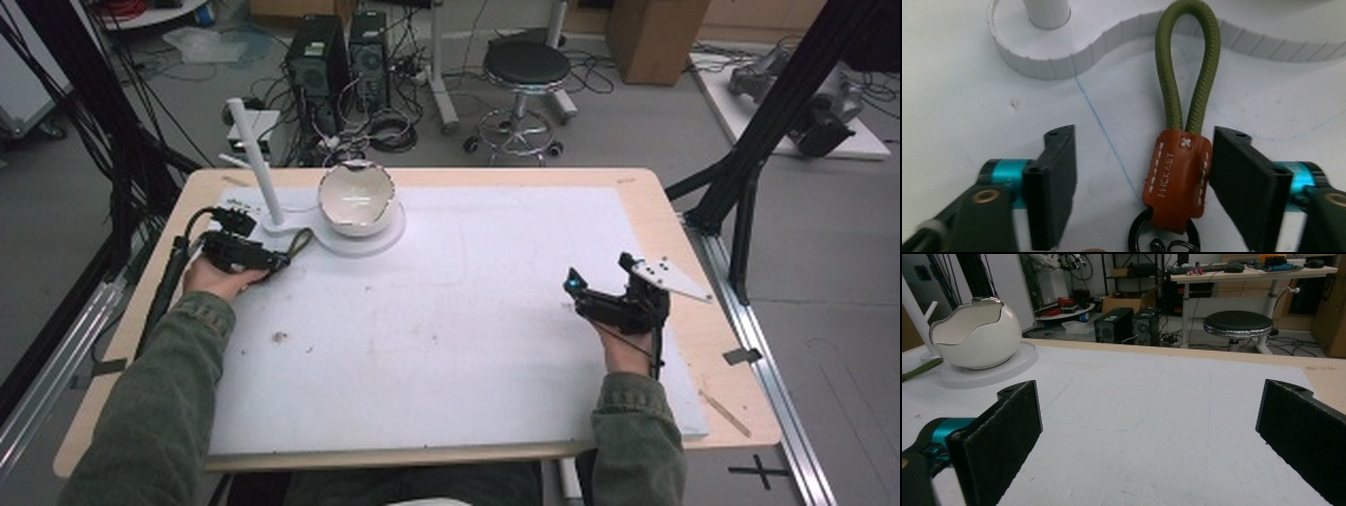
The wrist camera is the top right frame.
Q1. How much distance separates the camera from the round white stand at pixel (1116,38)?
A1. 0.133 m

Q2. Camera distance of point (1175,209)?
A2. 0.099 m

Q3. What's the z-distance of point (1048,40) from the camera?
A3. 0.121 m

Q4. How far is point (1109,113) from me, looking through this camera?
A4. 0.124 m

